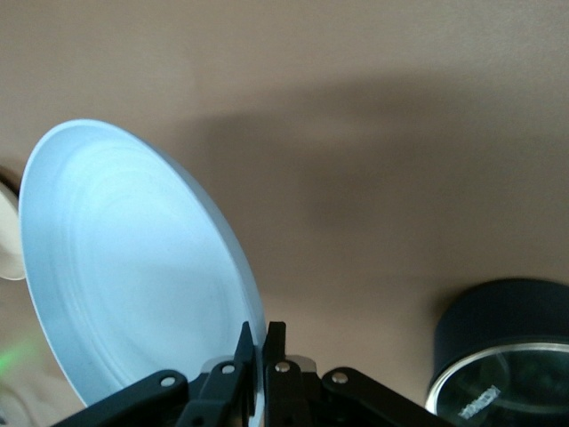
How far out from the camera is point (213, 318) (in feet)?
0.629

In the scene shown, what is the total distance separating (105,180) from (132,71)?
0.762 ft

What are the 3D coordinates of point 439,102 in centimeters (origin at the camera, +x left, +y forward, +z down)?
(-12.2, 27.3, -9.0)

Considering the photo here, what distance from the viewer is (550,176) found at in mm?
263

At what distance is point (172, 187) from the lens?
0.584ft

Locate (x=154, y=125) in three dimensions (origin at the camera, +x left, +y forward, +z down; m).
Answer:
(0.149, 0.385, -0.100)

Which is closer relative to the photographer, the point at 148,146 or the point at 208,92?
the point at 148,146

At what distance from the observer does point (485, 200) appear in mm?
288

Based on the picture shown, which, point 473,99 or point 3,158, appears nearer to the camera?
point 473,99

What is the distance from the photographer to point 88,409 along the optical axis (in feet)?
0.317

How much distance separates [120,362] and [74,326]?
0.041 meters

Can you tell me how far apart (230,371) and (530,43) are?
28.3 centimetres

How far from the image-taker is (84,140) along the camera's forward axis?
0.175 meters

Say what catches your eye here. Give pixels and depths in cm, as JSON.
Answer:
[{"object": "blue plate", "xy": [124, 267], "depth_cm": 21.5}]

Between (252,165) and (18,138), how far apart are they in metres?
0.367

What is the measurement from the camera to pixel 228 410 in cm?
9.0

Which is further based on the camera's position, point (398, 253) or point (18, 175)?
point (18, 175)

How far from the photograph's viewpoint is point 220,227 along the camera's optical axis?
15.0cm
